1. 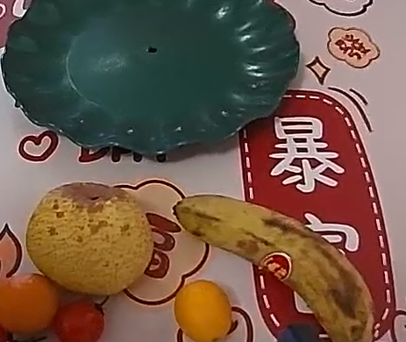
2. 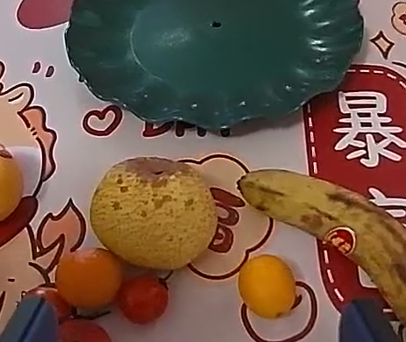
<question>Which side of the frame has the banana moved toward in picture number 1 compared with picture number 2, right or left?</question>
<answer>left</answer>
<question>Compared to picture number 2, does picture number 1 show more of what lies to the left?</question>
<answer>no</answer>
